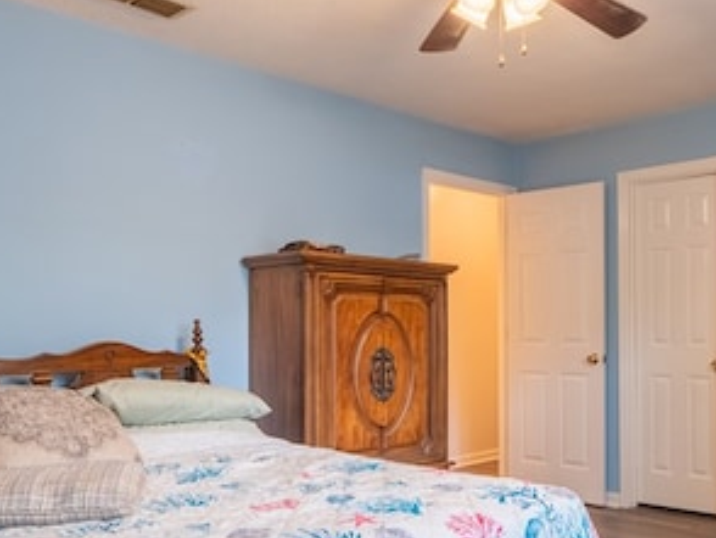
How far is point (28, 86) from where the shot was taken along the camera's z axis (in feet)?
10.7

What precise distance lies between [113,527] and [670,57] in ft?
9.79

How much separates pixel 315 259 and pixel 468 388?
9.26 feet

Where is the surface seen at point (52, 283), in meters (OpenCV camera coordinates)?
(-1.15, 0.07, 3.27)

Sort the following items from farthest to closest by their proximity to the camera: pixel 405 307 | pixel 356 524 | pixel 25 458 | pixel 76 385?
pixel 405 307 > pixel 76 385 > pixel 25 458 > pixel 356 524

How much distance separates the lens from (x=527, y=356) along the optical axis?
4.89 m

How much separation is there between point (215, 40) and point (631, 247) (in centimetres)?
254

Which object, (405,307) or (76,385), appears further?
(405,307)

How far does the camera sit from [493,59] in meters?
3.54

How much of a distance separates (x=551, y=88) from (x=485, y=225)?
2.38 metres

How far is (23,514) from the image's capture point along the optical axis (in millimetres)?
1748

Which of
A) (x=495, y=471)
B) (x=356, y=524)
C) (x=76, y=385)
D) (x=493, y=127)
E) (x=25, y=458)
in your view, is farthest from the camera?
(x=495, y=471)

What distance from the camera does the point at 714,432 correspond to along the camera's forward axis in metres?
3.91

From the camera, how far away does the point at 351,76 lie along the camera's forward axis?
12.7 feet

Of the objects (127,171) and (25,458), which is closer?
(25,458)

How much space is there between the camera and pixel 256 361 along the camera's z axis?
147 inches

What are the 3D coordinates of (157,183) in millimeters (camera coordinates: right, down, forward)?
(-829, -354, 3559)

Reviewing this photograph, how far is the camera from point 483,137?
489cm

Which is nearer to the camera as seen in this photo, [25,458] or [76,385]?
[25,458]

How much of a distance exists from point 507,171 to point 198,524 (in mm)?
3792

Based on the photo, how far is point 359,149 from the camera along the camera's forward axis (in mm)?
4239

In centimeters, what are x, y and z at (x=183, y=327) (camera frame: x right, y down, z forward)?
(-74, 27, 358)

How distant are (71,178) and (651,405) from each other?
10.5 ft
